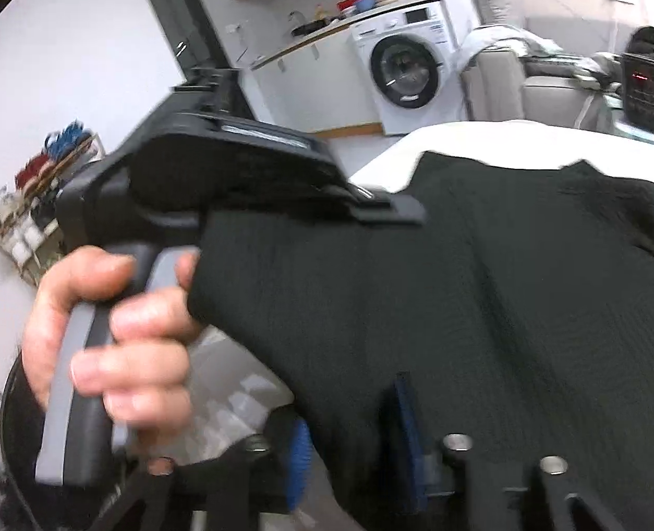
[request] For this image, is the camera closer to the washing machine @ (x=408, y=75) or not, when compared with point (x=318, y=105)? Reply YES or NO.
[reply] YES.
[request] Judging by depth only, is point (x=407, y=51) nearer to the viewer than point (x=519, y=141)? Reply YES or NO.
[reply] NO.
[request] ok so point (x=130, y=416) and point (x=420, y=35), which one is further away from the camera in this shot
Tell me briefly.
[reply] Point (x=420, y=35) sits farther back.
